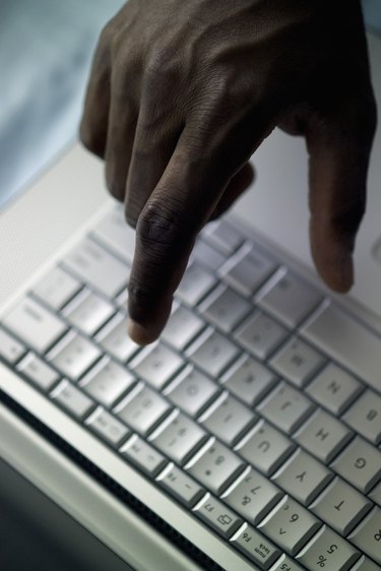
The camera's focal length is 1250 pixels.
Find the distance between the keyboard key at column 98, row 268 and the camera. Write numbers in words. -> fifty-three centimetres
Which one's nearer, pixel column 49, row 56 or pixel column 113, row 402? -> pixel column 113, row 402
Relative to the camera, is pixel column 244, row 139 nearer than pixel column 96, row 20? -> yes
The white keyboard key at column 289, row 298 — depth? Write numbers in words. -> fifty-two centimetres
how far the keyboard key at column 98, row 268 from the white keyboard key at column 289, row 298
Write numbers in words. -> eight centimetres
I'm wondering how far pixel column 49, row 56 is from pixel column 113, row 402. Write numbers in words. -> twenty-two centimetres
